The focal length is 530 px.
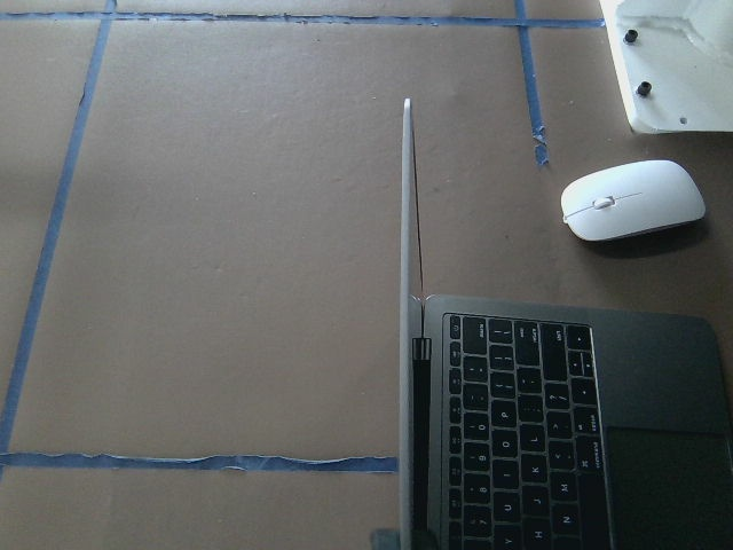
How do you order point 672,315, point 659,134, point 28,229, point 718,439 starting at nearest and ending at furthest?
point 718,439 → point 672,315 → point 28,229 → point 659,134

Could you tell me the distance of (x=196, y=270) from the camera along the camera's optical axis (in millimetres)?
410

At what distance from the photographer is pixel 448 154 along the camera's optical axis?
0.450 m

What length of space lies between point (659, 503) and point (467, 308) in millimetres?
170

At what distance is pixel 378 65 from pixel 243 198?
0.177m

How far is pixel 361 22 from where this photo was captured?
503 mm

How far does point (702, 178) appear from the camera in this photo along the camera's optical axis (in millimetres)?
442

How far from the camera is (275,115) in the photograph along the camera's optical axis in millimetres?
464

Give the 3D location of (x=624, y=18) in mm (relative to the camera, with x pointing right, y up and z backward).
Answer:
(237, 239, -488)

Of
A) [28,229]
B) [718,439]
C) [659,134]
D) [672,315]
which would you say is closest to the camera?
[718,439]

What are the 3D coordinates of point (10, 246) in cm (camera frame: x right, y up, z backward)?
(-27.9, 2.4, -41.6)

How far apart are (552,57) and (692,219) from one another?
19.2 cm

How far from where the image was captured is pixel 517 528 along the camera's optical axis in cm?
32.0

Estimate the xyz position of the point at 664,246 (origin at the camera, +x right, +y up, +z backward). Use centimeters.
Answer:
(23.4, 2.4, -41.8)

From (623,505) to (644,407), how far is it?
6.6cm

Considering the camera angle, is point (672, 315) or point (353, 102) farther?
point (353, 102)

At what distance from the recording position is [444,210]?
430 mm

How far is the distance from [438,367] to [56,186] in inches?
13.37

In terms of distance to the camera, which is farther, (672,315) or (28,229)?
(28,229)

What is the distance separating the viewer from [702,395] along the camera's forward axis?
362 millimetres

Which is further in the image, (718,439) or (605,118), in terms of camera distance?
(605,118)

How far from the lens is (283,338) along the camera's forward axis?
1.280ft

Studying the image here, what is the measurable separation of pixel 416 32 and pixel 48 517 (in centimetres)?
48.7
